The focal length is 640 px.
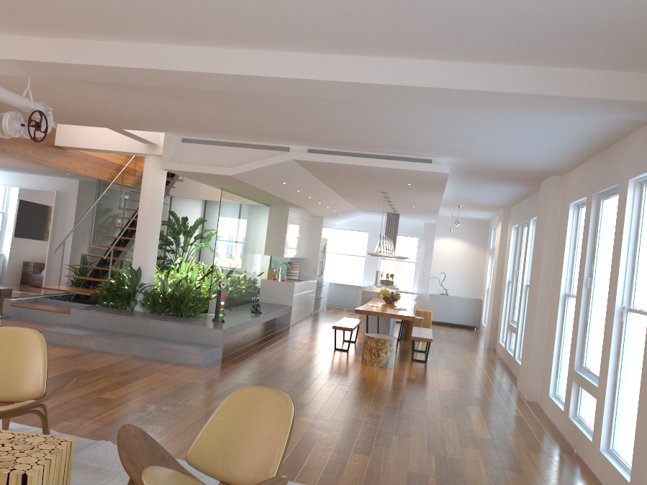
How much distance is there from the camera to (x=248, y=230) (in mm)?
11210

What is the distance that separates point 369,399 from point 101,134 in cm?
536

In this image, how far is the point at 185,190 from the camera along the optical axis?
1332 cm

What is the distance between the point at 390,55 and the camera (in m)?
4.09

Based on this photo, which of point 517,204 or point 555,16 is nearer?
point 555,16

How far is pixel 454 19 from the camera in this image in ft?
11.1

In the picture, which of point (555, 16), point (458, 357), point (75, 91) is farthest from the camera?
point (458, 357)

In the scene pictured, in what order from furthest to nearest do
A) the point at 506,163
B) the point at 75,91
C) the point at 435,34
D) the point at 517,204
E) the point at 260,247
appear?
the point at 260,247
the point at 517,204
the point at 506,163
the point at 75,91
the point at 435,34

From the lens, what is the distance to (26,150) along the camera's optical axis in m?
8.53

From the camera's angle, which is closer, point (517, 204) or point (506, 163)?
point (506, 163)

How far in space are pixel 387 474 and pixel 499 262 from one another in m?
8.48

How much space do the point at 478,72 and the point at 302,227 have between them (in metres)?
9.98

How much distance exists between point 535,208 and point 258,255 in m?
5.12

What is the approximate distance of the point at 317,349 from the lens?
9723 mm

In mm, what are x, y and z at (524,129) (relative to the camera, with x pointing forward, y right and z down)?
(5383, 1684, -945)

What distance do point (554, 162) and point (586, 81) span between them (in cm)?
293

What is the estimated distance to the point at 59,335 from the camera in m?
7.74

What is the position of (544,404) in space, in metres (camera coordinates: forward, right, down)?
(7.24, 2.49, 1.82)

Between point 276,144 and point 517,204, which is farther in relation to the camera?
point 517,204

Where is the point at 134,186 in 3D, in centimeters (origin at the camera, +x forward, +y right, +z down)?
(1174, -350, -105)

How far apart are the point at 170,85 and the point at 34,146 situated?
4.76m

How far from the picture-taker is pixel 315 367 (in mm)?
8227

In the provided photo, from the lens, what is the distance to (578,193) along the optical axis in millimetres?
6724
